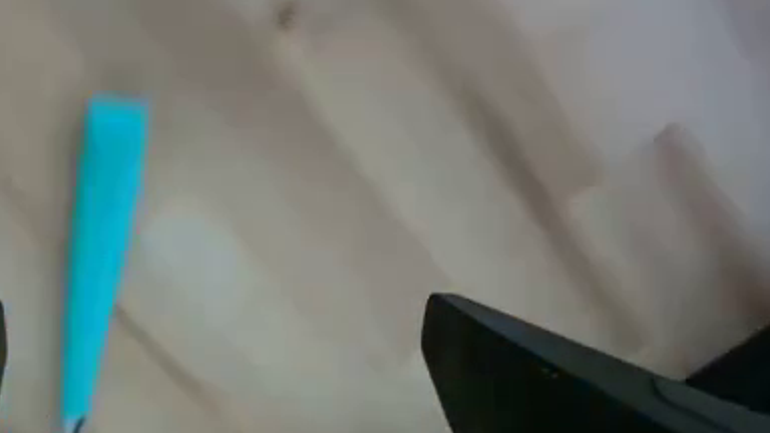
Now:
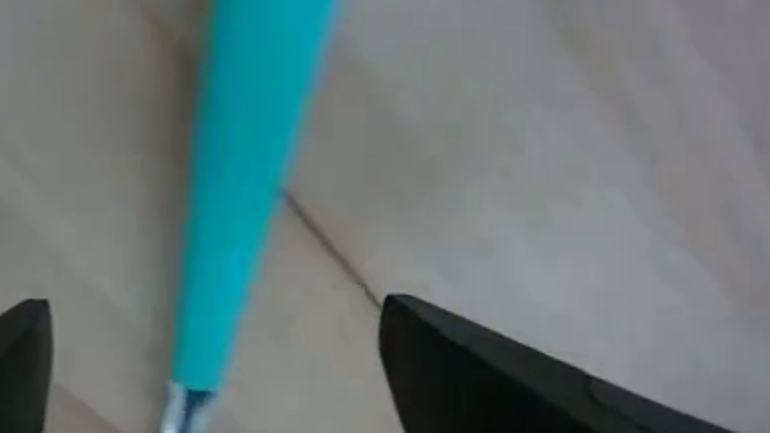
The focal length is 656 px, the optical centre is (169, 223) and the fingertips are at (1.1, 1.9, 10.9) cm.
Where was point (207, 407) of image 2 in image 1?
[83, 428]
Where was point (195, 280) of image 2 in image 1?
[69, 358]
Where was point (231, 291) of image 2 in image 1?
[89, 363]
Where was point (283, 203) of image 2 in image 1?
[118, 313]
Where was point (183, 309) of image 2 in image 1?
[64, 374]
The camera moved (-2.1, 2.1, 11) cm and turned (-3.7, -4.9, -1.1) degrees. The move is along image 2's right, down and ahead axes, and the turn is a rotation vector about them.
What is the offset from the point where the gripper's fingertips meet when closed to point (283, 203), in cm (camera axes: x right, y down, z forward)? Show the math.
Same point in image 1: (118, 313)
Lens distortion: small
Without the rotation = (118, 313) rotated by (3.7, 4.9, 1.1) degrees = (173, 269)
Disparity in x = 173 - 283 = -110 px
Pixels from centre = 173 - 169 = 4 px
Depth = (focal length * move right - pixels from centre * move ahead) / disparity = (656 * (-2.1) - 4 * 11) / (-110) = (-1377.6 - 44) / (-110) = -1421.6 / (-110) = 12.9 cm
Right of the camera = (x - centre x) * depth / focal length = (283 - 169) * 12.9 / 656 = 2.2 cm
Down from the camera = (y - centre y) * depth / focal length = (203 - 223) * 12.9 / 656 = -0.4 cm
Offset = (right, down, depth) - fingertips = (2.2, -0.4, 12.9) - (1.1, 1.9, 10.9) = (1.1, -2.3, 2.0) cm
Is that point where the fingertips would close? no
